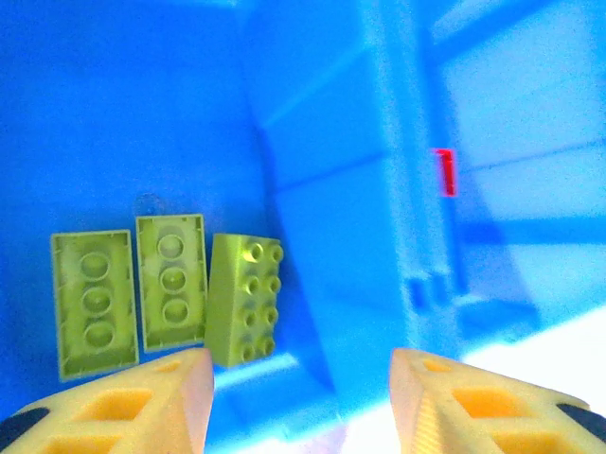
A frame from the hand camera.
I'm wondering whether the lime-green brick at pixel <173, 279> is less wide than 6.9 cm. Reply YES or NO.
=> YES
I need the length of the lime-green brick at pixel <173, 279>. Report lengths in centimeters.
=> around 6.4 cm
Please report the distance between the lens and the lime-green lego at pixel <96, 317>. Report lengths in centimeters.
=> around 16.9 cm
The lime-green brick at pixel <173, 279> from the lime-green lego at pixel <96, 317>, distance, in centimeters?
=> around 3.8 cm
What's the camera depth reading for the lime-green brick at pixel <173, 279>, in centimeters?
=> around 18.2 cm
